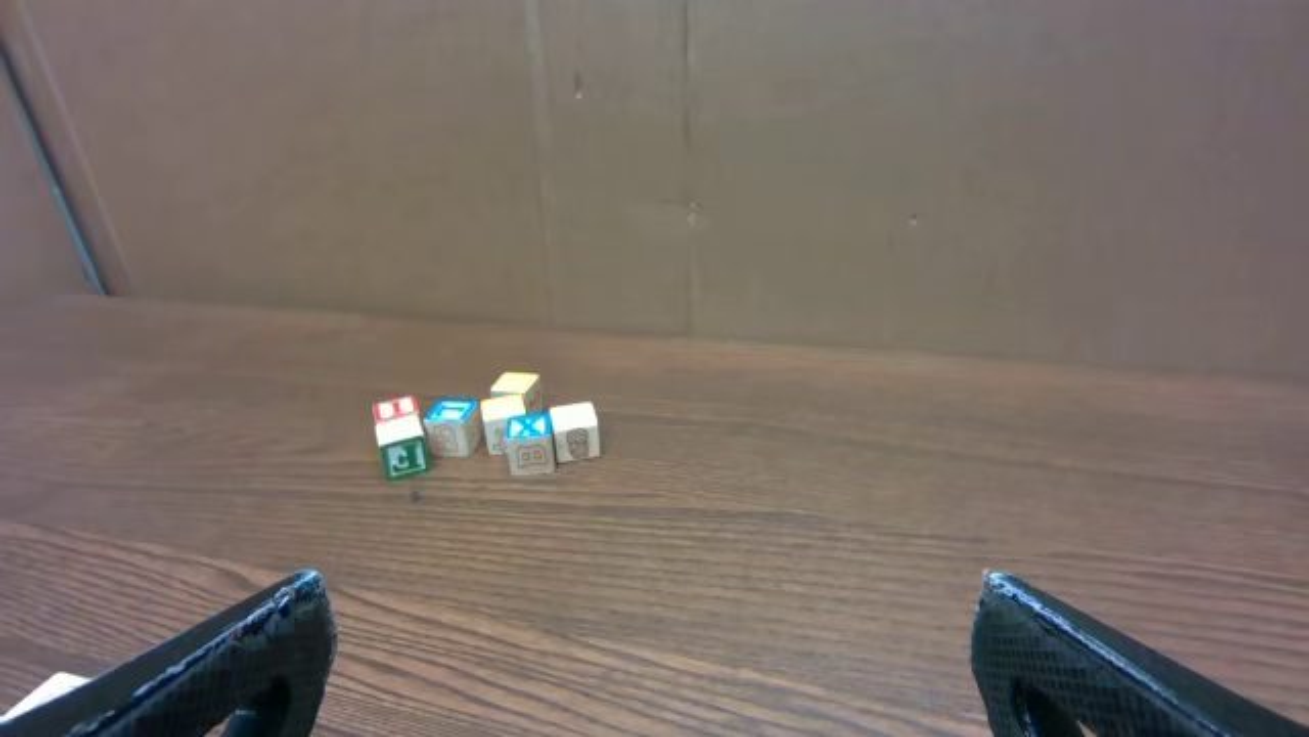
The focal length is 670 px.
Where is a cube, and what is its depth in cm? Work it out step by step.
Position in the image: (528, 441)
Edges: (526, 414), (532, 473)
Size in pixels = sqrt((532 - 526)^2 + (473 - 414)^2) = 59 px
True size: about 4.0 cm
Depth = focal length * true size / size in pixels = 670 * 4.0 / 59 = 45.4 cm
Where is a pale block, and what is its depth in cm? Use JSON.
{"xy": [516, 381], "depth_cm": 51.3}
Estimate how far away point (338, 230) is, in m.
0.736
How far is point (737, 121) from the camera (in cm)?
55.8
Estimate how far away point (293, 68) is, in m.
0.670
